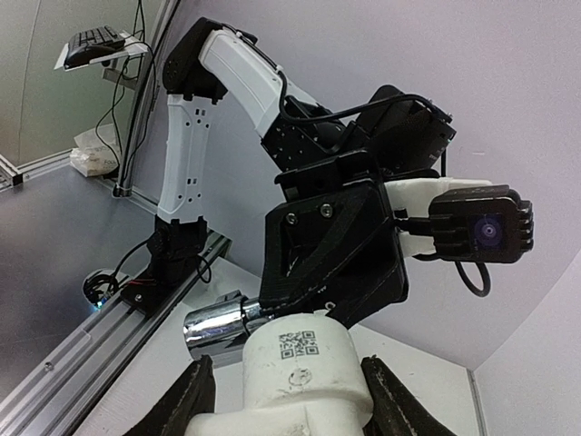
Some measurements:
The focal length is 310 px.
am i right that the chrome faucet at pixel (216, 325) is further from camera than the fitting at pixel (305, 368)
yes
Please tell me the depth of pixel (94, 153) as seen from the camera.
Seen from the camera, pixel (94, 153) lies at a depth of 71.2 cm.
Which would the camera see as farther away: pixel (421, 39) or pixel (208, 423)?
Given pixel (421, 39) and pixel (208, 423), the farther one from the lens is pixel (421, 39).
So how much further back is pixel (179, 270) than pixel (353, 188), then?
Seen from the camera, pixel (179, 270) lies further off than pixel (353, 188) by about 37.7 cm.
What's the distance to pixel (532, 337) from the camera position?
Pixel (532, 337) is at a depth of 55.4 cm.
Now find how far pixel (65, 241) is from the chrome faucet at pixel (216, 325).
The segment joining the chrome faucet at pixel (216, 325) and pixel (65, 241) has a length of 56.6 cm.
